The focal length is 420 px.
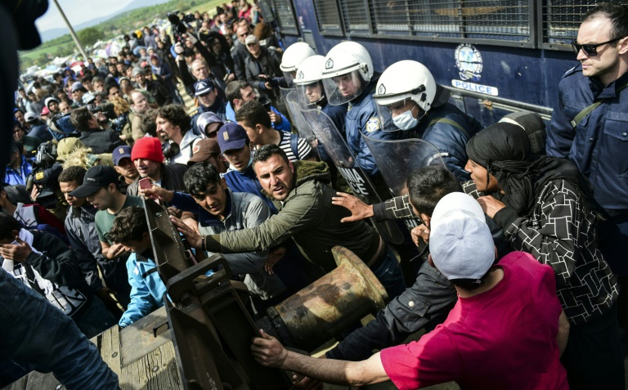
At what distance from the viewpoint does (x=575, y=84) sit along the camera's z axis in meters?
2.78

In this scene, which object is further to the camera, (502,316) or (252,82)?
(252,82)

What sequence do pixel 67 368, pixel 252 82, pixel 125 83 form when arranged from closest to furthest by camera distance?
pixel 67 368, pixel 252 82, pixel 125 83

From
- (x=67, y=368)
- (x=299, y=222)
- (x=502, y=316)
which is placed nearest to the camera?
(x=502, y=316)

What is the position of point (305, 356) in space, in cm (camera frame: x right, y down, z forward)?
(-4, 73, 187)

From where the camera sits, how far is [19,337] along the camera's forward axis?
70.6 inches

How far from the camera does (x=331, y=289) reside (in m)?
2.34

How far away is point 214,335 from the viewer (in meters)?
1.30

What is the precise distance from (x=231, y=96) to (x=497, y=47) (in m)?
3.41

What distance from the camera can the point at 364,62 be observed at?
4582mm

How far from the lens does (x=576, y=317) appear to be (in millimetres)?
2145

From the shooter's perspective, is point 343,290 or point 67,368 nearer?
point 67,368

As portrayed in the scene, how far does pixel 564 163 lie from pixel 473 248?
1.03m

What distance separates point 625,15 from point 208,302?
267 cm

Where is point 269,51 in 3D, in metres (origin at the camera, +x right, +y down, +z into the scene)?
(-0.98, -3.15, 9.18)

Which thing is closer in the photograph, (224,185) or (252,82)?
(224,185)

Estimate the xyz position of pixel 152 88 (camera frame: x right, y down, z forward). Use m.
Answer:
(-4.47, -2.94, 11.56)

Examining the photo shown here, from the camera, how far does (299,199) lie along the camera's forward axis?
2.76 meters

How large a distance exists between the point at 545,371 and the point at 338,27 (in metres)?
7.10

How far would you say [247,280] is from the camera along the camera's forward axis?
314 cm

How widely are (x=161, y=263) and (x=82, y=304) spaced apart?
2.55m

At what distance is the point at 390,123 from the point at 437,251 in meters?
2.23

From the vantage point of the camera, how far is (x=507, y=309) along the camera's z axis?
1583 mm
